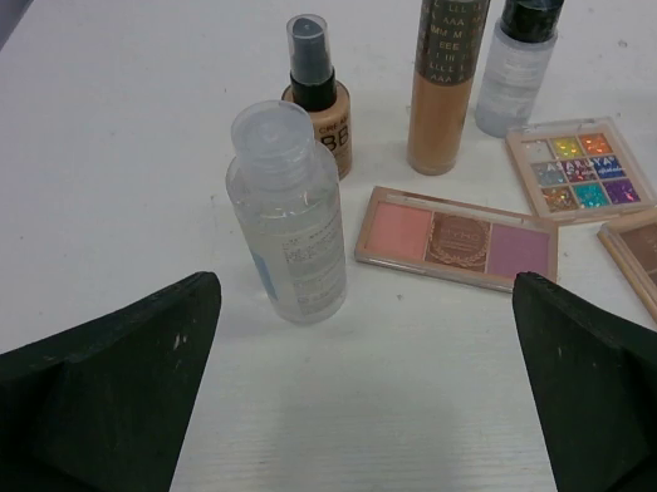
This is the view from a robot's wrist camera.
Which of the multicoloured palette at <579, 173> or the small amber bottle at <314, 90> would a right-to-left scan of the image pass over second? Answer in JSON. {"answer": "the small amber bottle"}
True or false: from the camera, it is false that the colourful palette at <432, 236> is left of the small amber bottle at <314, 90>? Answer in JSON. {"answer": "true"}
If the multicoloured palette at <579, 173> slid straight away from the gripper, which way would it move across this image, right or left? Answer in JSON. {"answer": "right"}
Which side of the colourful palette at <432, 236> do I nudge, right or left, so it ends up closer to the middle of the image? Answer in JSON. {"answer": "right"}
